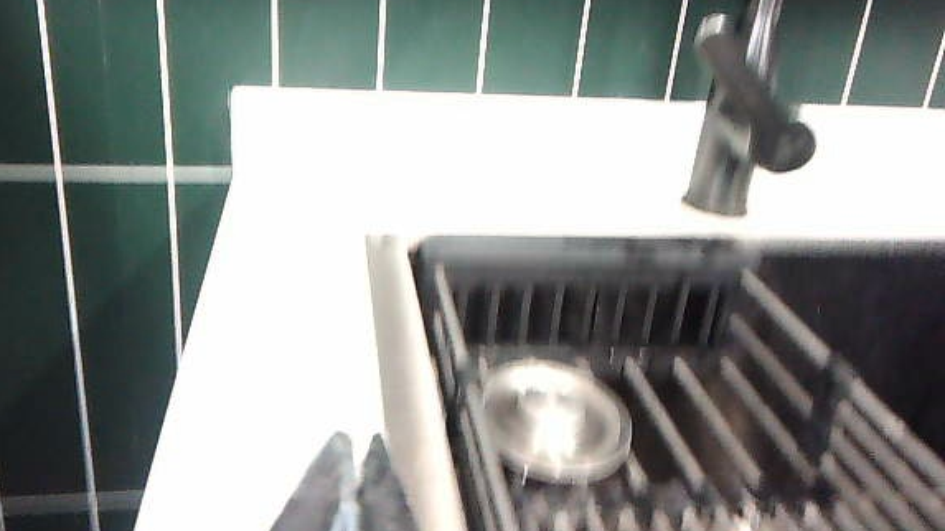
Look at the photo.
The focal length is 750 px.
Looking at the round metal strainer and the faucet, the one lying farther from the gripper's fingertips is the faucet.
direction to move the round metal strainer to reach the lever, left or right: right
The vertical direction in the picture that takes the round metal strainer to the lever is up.
